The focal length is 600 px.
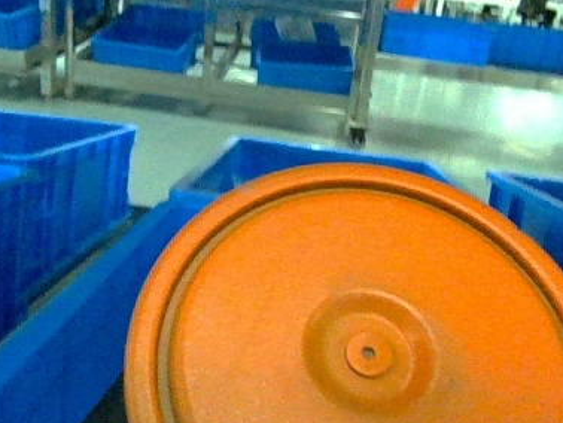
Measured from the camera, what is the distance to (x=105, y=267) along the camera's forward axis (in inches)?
15.12

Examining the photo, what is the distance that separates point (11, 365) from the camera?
249 mm

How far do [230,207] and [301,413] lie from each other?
2.4 centimetres

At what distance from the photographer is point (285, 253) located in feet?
0.216

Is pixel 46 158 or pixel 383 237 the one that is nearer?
pixel 383 237

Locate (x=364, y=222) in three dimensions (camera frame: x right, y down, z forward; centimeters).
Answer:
(0.9, 0.1, 6.8)

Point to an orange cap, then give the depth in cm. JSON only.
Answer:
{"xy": [365, 361], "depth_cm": 6.4}

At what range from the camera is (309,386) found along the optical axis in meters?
0.064

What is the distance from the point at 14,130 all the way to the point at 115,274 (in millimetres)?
699

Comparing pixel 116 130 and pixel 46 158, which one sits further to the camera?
pixel 116 130

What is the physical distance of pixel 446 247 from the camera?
0.223ft

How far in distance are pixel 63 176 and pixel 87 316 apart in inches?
17.64

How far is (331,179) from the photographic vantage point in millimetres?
69

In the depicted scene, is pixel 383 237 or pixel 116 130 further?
pixel 116 130

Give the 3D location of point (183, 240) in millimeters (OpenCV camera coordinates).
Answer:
(-11, 3, 67)

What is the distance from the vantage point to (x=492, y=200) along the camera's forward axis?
3.070ft

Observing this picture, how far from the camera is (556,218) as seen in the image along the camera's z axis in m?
0.769
